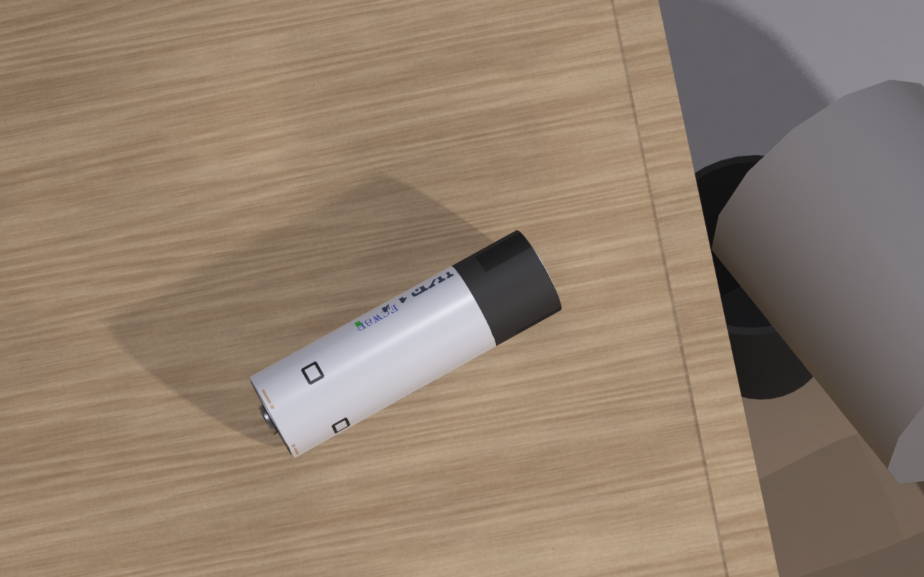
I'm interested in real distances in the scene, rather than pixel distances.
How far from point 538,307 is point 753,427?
480 mm

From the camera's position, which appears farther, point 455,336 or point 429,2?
point 429,2

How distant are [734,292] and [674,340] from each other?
48.7cm

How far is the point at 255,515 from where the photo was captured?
59.7 centimetres

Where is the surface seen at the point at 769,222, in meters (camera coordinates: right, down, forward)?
(0.086, -0.018, 0.737)

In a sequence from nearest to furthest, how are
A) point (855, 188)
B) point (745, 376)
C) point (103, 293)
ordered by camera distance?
point (103, 293), point (855, 188), point (745, 376)

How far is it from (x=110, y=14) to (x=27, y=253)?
0.068 meters

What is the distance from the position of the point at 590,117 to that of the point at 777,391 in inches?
17.51

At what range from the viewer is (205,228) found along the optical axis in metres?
0.632

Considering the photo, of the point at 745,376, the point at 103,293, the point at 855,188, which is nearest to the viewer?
the point at 103,293

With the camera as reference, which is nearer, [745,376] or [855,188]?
[855,188]

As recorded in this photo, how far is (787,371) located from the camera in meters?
1.034

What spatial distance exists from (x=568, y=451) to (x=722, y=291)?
49.6 centimetres

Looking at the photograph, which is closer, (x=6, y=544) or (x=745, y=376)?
(x=6, y=544)

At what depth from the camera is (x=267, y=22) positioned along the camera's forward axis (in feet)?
2.149

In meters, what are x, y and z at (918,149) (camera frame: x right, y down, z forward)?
(0.126, -0.038, 0.731)

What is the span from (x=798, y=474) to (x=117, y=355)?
48.4 centimetres

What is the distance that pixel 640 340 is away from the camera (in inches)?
23.72

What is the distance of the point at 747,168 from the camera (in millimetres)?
1020

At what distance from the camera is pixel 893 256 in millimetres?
715

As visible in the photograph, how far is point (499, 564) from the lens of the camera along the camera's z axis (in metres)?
0.583

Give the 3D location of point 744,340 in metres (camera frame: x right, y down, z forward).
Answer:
(0.106, 0.020, 0.992)

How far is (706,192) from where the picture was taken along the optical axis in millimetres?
1026
